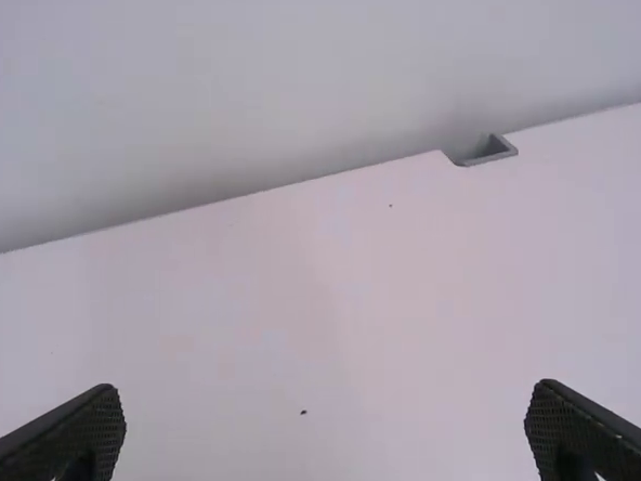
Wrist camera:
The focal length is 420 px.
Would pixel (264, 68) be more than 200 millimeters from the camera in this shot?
yes

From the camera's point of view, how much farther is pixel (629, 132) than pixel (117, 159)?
98 millimeters

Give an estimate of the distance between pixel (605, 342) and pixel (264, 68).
289 millimeters

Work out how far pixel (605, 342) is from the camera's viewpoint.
252 millimeters

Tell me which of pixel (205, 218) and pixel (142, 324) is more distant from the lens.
pixel (205, 218)

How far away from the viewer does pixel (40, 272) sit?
289 millimeters

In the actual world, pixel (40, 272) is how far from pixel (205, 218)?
117 millimeters

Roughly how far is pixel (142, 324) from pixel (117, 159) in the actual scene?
129 millimeters

